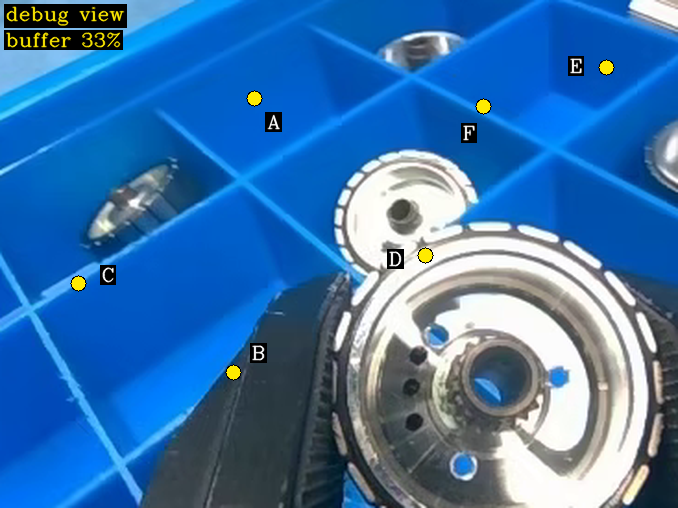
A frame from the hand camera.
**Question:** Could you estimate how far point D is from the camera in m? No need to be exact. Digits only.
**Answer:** 0.08

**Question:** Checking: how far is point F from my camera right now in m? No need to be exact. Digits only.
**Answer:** 0.21

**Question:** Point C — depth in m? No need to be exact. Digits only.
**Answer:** 0.17

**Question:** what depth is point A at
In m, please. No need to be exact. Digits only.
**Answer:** 0.22

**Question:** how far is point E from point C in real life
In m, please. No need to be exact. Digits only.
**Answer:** 0.15

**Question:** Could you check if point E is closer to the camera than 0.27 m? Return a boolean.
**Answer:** True

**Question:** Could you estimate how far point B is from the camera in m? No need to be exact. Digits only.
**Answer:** 0.08

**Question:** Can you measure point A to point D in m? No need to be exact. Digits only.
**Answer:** 0.15

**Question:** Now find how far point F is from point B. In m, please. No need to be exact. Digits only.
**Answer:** 0.16

